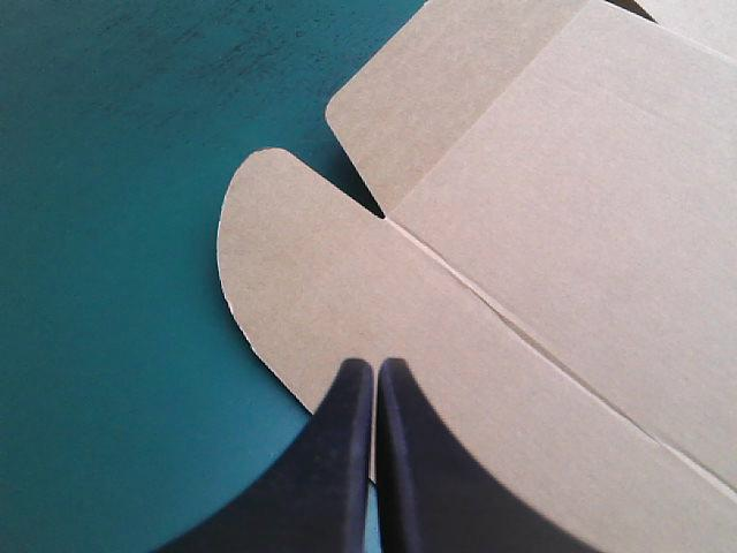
pixel of the box: (553,230)
the spot at pixel (568,478) distance from viewpoint: 0.241 metres
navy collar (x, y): not found
